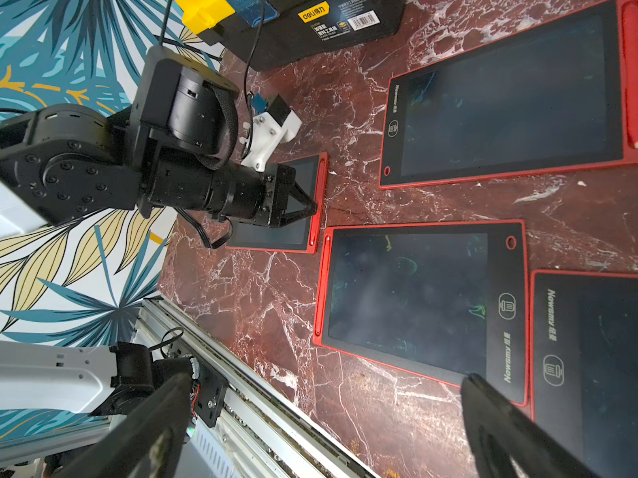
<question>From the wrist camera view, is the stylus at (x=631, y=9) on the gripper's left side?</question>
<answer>No.</answer>
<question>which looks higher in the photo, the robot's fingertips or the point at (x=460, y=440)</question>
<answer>The robot's fingertips.</answer>
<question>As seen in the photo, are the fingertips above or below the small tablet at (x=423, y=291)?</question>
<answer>Below.</answer>
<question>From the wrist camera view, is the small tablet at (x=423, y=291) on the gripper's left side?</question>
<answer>No.</answer>
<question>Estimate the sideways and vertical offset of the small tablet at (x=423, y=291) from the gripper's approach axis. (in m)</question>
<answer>0.101 m right, 0.088 m down.</answer>
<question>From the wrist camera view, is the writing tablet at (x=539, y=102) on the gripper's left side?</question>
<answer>No.</answer>
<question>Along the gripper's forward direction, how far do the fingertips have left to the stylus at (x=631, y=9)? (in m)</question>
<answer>0.218 m.</answer>
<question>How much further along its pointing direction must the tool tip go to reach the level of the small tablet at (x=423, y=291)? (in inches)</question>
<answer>6.5 in.</answer>
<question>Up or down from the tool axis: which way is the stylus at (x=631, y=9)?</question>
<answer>Up.</answer>
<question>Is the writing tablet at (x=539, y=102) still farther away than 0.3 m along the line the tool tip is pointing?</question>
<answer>No.</answer>
